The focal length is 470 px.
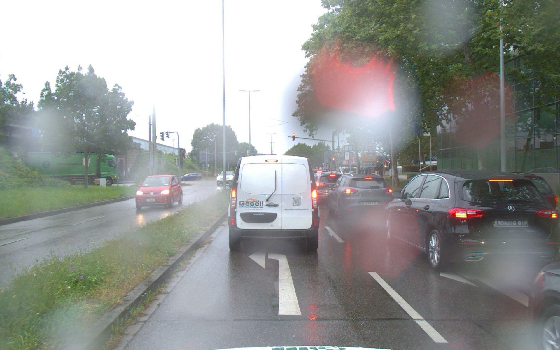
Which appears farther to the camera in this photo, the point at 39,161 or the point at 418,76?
the point at 39,161

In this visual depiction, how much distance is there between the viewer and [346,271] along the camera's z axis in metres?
8.44

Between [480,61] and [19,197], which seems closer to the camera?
[480,61]

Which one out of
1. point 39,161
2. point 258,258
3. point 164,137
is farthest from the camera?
point 164,137

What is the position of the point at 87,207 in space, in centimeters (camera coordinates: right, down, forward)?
(-1006, 173, 2397)

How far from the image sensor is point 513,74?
2477 centimetres

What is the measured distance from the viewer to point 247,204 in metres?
8.68

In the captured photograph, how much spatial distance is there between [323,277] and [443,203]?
2.61m

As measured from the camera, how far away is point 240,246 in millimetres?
8648

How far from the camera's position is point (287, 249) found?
28.7 feet

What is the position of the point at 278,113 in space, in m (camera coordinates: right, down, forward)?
(-0.11, -1.04, 8.67)

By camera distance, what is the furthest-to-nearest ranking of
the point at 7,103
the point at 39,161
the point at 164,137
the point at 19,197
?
the point at 164,137, the point at 39,161, the point at 19,197, the point at 7,103

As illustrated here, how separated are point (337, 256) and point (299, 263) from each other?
0.78 meters

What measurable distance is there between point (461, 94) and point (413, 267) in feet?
50.7

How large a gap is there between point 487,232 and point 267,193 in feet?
12.4

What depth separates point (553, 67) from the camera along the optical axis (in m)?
17.7

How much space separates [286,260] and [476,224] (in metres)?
3.31

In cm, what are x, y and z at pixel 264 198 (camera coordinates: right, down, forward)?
(-37, 47, 868)

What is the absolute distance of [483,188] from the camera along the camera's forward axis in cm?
682

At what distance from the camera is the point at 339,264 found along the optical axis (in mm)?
8122

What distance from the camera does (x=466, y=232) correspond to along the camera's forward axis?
6.72 meters

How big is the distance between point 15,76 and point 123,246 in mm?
17520

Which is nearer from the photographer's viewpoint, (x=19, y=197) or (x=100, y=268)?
(x=100, y=268)
